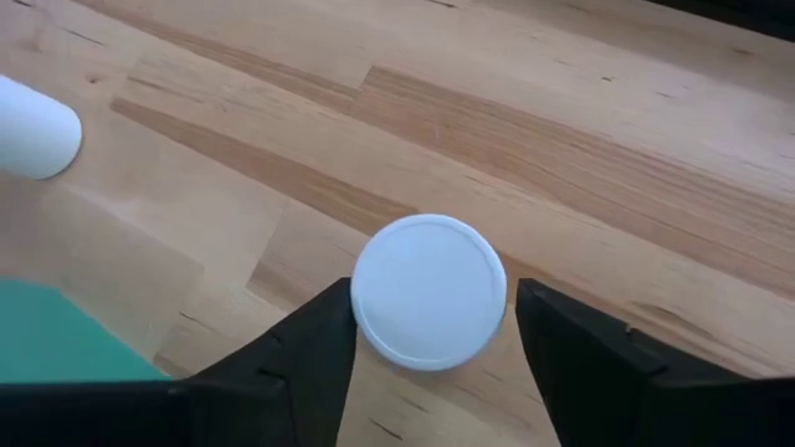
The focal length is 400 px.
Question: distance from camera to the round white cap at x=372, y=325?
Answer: 0.093 m

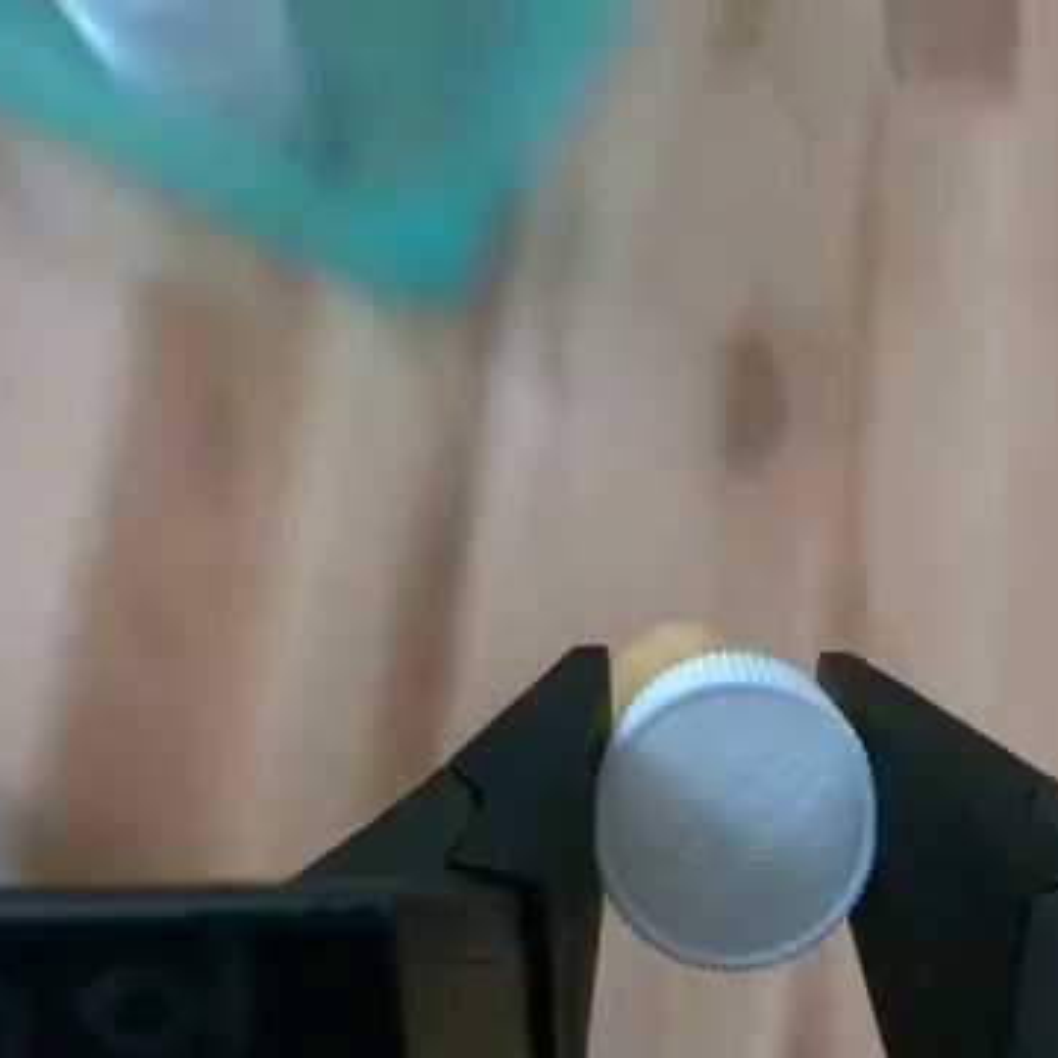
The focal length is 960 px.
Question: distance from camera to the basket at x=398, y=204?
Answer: 0.263 m

